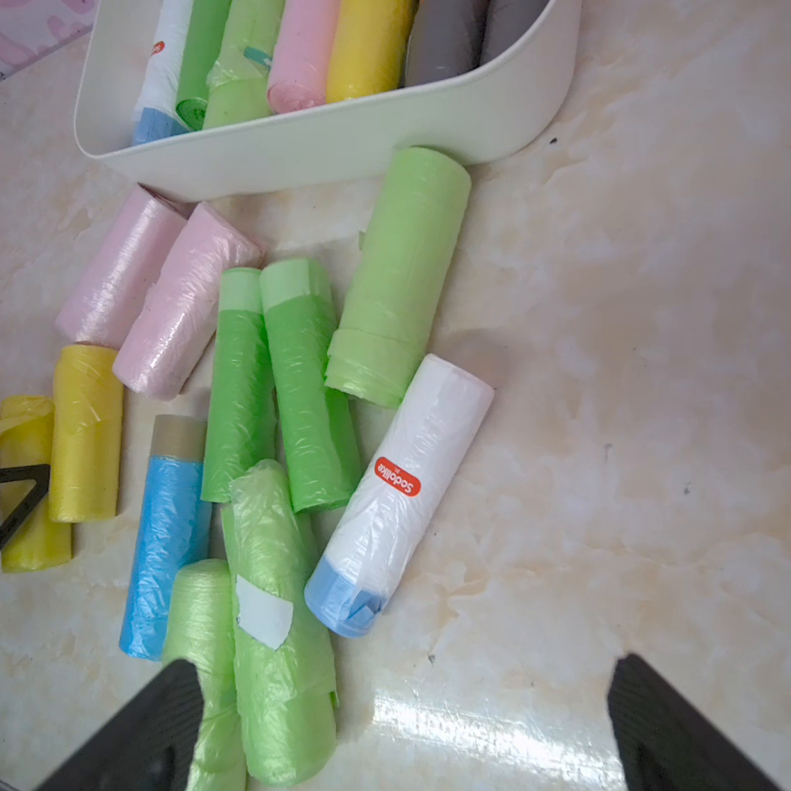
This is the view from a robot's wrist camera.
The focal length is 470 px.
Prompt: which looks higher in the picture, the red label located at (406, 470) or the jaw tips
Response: the red label located at (406, 470)

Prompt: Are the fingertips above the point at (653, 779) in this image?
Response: yes

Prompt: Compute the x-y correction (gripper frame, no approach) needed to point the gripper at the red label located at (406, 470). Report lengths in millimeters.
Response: right: 4 mm, down: 42 mm

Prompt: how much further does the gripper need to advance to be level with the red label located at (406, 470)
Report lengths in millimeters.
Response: 142 mm

